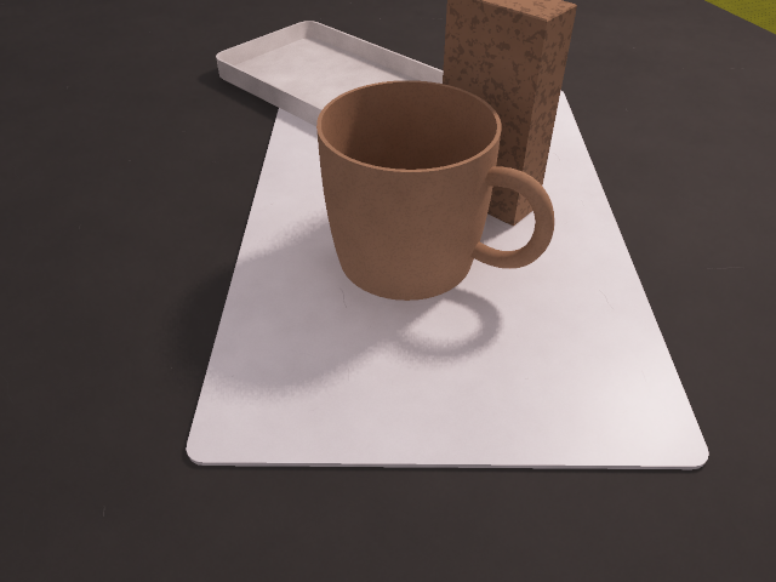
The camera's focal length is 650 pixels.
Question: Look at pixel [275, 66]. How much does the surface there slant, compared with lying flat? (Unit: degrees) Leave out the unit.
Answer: 0

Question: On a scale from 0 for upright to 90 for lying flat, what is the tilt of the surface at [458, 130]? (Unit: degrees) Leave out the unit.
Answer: 1

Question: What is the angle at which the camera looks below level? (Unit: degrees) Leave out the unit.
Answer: 43

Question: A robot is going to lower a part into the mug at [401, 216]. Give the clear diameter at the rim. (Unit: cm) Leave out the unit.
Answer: 9

